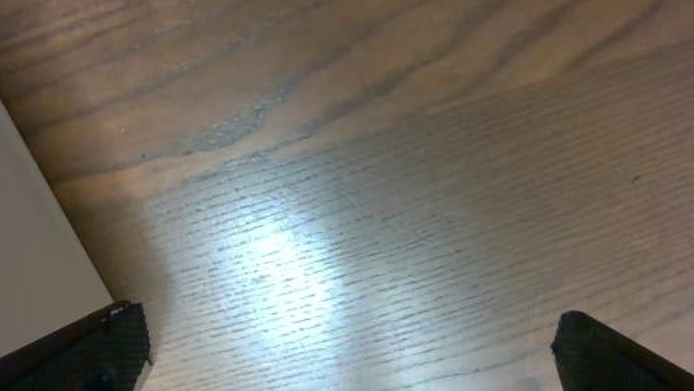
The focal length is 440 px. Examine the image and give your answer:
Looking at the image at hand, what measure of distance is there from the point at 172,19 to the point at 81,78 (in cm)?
5.2

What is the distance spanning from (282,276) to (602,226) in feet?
0.570

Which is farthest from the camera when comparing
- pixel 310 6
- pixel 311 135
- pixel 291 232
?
pixel 291 232

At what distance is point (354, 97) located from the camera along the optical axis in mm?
202

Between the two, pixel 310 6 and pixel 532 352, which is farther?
pixel 532 352

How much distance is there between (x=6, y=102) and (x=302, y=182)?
0.471 ft

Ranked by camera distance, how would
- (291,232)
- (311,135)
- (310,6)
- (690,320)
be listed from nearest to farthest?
1. (310,6)
2. (311,135)
3. (291,232)
4. (690,320)

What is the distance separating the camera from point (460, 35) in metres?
0.192

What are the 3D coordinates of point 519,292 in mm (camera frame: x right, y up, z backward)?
(97, -55, -246)

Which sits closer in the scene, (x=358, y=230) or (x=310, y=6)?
(x=310, y=6)

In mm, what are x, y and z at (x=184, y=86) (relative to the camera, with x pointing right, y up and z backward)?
(-75, 51, -199)

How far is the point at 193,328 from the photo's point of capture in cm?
25.3

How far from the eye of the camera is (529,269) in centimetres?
24.0

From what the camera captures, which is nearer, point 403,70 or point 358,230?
point 403,70

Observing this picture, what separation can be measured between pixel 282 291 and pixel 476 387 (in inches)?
5.39

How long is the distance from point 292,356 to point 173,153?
0.137 meters

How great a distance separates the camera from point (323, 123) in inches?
8.15

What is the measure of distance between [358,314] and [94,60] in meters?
0.185

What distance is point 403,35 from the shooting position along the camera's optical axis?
192 mm

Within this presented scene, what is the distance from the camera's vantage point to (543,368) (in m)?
0.267

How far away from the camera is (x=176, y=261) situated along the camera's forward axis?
235mm

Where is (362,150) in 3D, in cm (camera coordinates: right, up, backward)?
(0.8, 2.2, -21.3)

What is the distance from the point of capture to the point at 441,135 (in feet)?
0.689
